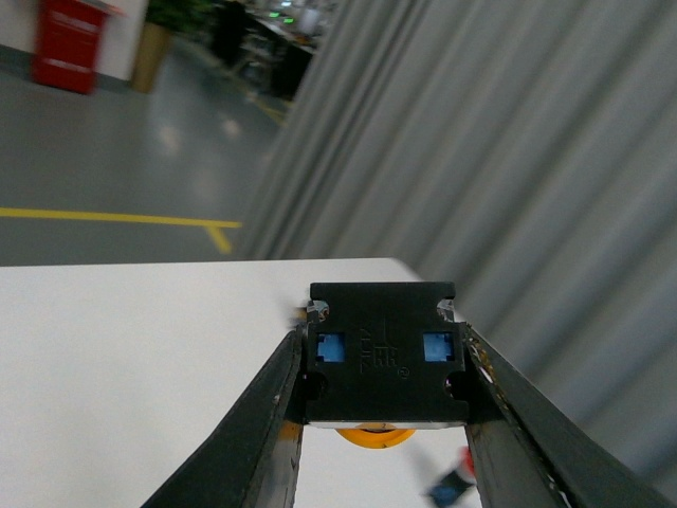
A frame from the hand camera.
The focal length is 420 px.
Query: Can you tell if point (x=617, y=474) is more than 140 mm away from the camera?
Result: No.
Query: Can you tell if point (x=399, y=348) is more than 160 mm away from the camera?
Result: No.
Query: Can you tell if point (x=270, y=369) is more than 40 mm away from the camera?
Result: Yes.
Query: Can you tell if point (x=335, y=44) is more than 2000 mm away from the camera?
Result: No.
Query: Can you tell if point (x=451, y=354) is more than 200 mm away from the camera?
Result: No.
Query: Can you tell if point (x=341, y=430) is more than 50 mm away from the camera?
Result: Yes.
